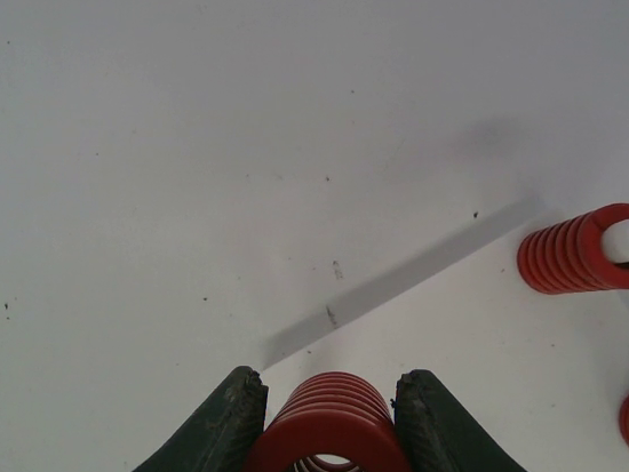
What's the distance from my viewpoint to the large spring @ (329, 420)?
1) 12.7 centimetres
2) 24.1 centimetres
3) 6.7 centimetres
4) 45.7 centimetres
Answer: 3
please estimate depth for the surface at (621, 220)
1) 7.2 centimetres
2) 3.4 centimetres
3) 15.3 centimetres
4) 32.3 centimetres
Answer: 3
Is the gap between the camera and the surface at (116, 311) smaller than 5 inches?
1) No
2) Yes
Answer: 1
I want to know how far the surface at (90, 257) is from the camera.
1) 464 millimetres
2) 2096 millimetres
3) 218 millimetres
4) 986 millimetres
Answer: 3
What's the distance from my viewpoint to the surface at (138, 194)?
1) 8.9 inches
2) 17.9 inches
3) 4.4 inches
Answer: 1
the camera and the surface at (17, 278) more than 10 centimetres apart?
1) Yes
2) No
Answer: 1
